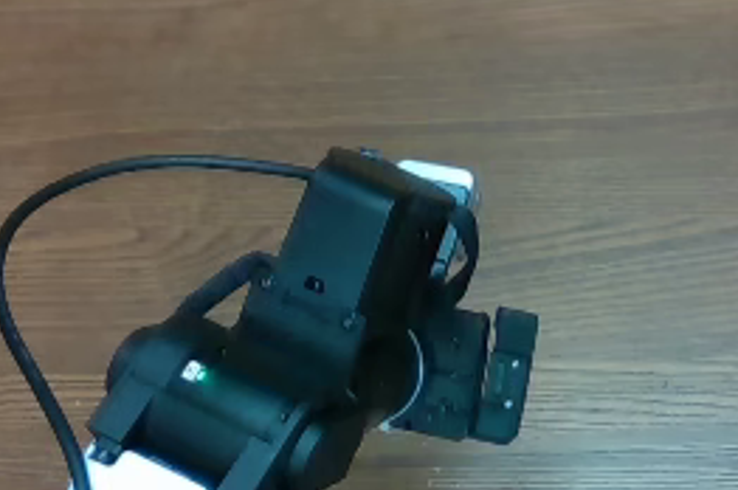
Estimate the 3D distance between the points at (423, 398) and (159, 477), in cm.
20.4
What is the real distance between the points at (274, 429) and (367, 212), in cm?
9.6
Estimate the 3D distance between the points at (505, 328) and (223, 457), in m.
0.23
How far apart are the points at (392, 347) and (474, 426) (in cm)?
7.9
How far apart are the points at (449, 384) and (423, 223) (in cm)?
12.7
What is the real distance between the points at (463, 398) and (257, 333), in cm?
14.0
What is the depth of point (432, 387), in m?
0.63
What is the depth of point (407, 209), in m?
0.51
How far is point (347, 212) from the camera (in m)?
0.49
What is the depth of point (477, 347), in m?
0.62
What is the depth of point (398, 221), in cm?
50.7
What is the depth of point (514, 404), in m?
0.64
